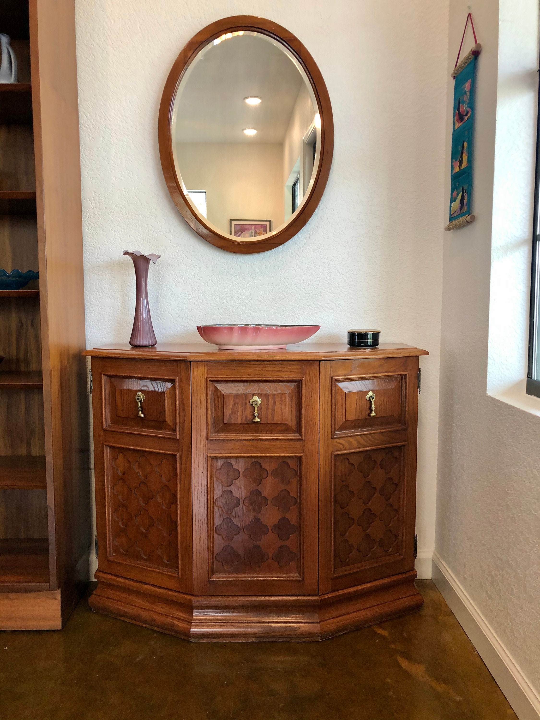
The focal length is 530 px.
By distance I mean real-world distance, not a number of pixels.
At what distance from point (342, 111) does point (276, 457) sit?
1432mm

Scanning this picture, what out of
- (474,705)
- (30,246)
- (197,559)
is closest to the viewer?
(474,705)

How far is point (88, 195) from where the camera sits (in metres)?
2.17

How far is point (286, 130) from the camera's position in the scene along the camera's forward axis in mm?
2145

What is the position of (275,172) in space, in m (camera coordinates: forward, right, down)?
(2.16, 0.02, -0.77)

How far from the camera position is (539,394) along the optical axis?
5.32ft

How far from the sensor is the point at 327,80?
2148 millimetres

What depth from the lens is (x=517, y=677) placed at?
1492 mm

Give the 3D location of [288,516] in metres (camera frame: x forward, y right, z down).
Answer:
(1.85, 0.07, 0.55)

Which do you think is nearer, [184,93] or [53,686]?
[53,686]

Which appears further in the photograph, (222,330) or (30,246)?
(30,246)

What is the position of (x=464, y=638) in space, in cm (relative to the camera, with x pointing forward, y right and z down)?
(184, 68, 97)

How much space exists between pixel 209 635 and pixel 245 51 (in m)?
2.21

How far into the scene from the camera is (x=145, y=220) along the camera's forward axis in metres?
2.19

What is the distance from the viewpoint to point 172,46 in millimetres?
2119

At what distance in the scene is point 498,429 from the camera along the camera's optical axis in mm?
1679

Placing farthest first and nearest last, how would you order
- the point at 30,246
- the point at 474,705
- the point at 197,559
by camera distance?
the point at 30,246 > the point at 197,559 > the point at 474,705

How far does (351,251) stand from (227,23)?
102 centimetres

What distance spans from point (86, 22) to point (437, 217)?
163cm

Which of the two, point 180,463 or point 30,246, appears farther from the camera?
point 30,246

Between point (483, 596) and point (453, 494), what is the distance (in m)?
0.41

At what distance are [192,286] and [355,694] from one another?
157 cm

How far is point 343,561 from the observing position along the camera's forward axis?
1901 millimetres
